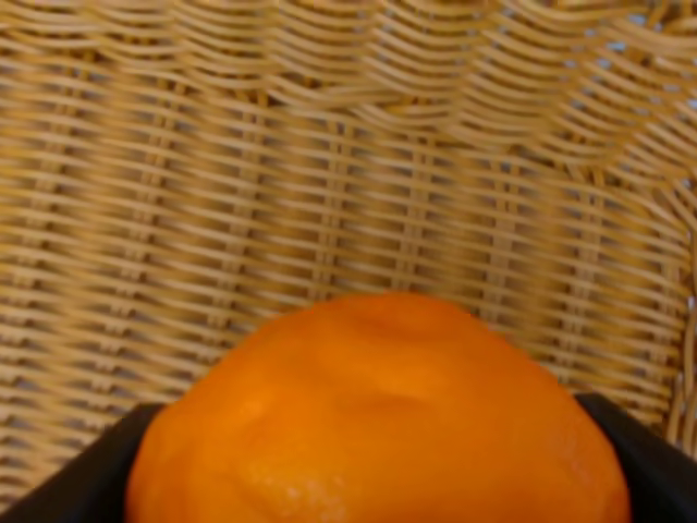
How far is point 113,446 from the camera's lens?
11.2 cm

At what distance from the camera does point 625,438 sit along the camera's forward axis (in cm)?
11.2

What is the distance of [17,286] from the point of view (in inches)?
7.18

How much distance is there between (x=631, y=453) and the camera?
113mm

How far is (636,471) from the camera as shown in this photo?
11.2 cm

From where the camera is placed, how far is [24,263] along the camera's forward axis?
182mm

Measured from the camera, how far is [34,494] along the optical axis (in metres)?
0.09

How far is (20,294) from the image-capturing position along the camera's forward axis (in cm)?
18.2
